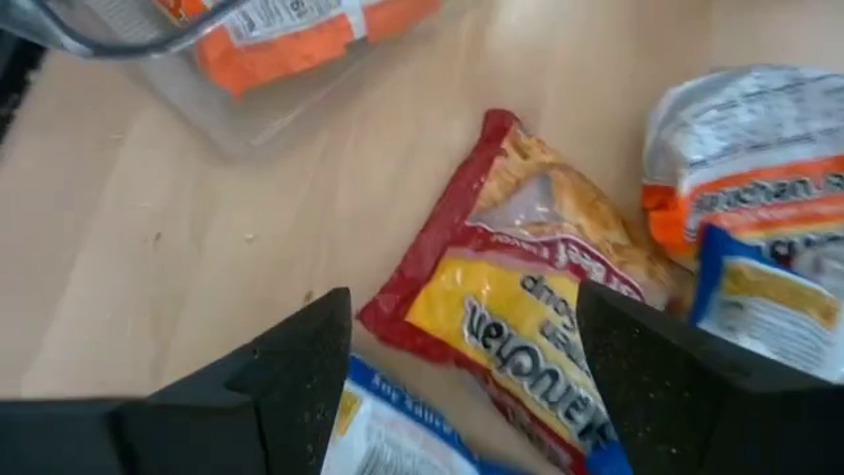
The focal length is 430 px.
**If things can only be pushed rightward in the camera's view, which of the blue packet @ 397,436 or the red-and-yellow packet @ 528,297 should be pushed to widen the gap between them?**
the red-and-yellow packet

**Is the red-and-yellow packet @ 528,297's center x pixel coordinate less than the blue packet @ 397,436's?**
no

